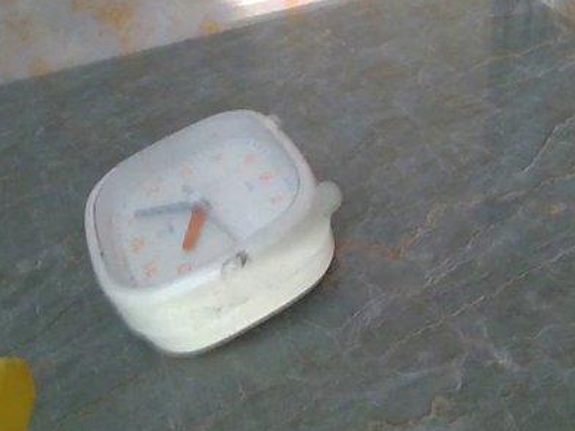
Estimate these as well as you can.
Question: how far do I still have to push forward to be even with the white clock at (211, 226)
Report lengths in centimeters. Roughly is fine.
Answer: 13 cm

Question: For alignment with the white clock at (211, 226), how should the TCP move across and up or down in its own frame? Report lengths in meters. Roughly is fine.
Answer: 0.04 m left and 0.05 m down

